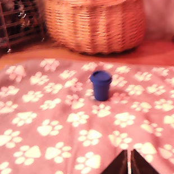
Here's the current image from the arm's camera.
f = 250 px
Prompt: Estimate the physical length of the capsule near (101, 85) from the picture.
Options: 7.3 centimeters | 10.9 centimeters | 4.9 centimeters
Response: 4.9 centimeters

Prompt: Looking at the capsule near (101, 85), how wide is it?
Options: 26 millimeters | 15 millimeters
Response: 26 millimeters

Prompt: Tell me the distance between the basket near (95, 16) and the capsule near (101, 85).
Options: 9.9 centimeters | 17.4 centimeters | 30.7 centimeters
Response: 17.4 centimeters

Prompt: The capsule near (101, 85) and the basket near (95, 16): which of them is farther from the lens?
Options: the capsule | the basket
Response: the basket

